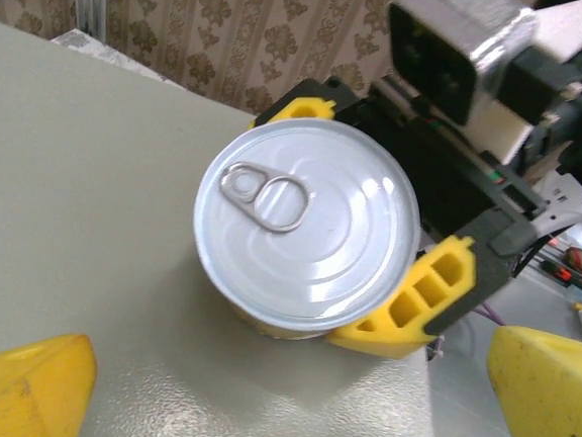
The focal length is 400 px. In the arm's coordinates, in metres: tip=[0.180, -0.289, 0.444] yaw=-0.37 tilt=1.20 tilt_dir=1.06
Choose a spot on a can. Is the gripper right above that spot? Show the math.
Can: pixel (307, 210)
Where the gripper would land: (224, 426)
Offset right in the image ≈ 0.008 m
Offset up in the image ≈ 0.047 m
Image right, in the arm's axes = (cos(yaw), sin(yaw)) = (cos(-0.37), sin(-0.37)) = (0.932, -0.362)
Image up, in the arm's axes = (-sin(yaw), cos(yaw)) = (0.362, 0.932)
Move = offset right × image right + offset up × image up = 0.008 × (0.932, -0.362) + 0.047 × (0.362, 0.932) = (0.024, 0.041) m
Target = tip + move = (0.180, -0.289) + (0.024, 0.041) = (0.204, -0.248) m
Distance to move = √(0.024² + 0.041²) = 0.048 m
Lined up (within 0.02 m)? 0.048 ≥ 0.02, so no
